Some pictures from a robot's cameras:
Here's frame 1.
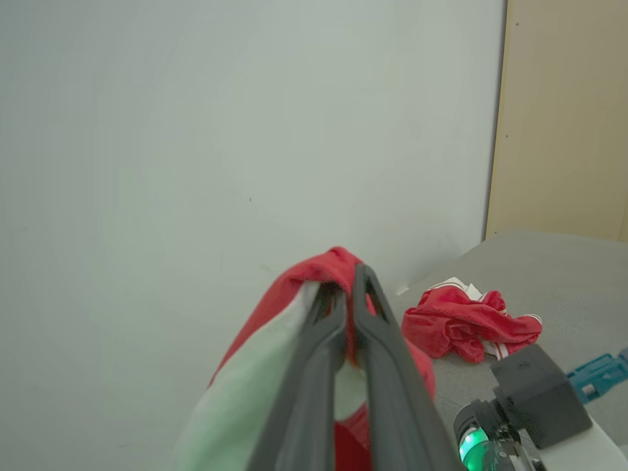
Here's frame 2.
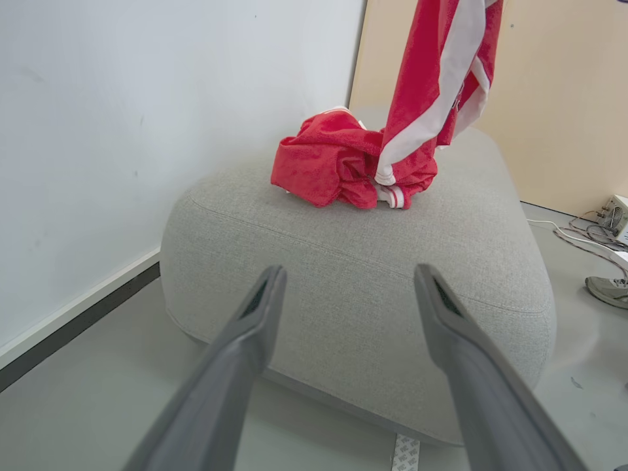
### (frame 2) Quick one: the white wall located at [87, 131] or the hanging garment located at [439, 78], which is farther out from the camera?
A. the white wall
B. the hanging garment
A. the white wall

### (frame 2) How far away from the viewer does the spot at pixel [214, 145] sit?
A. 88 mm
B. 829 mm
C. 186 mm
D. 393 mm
B. 829 mm

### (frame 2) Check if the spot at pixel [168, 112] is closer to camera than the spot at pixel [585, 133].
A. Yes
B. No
A. Yes

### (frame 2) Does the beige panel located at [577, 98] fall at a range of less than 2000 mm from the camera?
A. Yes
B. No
A. Yes

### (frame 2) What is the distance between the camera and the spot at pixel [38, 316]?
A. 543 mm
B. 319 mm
A. 543 mm

